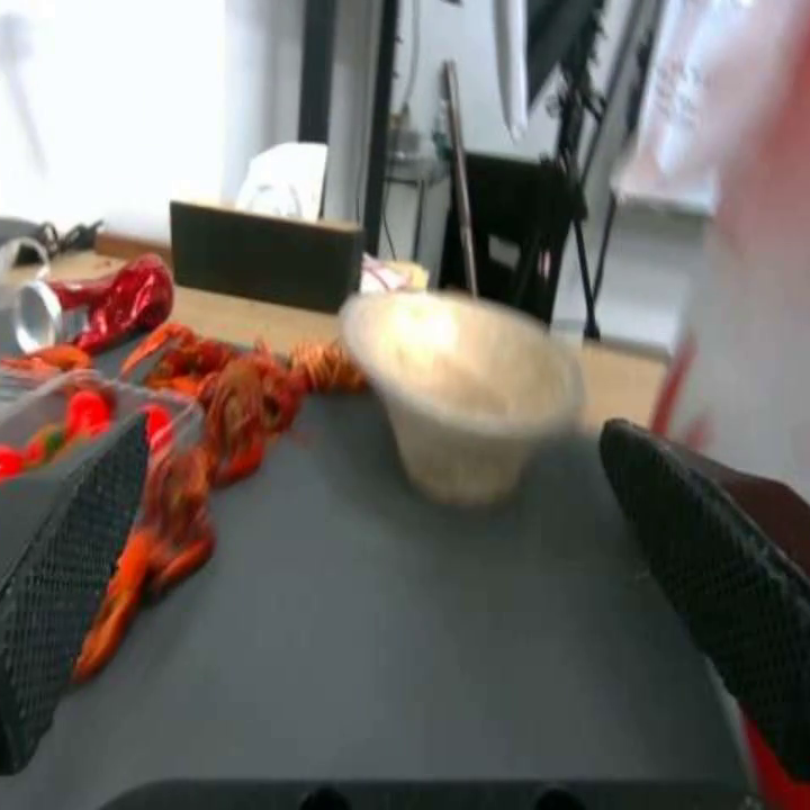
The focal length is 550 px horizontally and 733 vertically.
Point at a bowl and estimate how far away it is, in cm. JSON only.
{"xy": [473, 380], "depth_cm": 42.4}
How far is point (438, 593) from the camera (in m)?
0.279
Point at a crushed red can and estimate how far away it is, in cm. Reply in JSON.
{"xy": [98, 313], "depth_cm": 48.6}
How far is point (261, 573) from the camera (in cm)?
28.0
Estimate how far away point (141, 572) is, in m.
0.253
